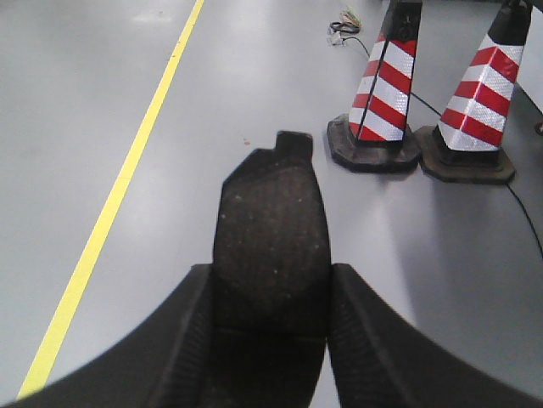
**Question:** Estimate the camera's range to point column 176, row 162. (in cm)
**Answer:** 171.7 cm

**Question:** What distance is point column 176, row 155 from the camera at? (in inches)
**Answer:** 69.0 in

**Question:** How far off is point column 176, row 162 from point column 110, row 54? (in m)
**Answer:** 1.116 m

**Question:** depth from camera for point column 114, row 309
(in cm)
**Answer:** 121.8 cm

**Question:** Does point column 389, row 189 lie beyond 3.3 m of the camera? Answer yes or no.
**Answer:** no

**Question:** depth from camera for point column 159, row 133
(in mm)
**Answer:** 1867 mm

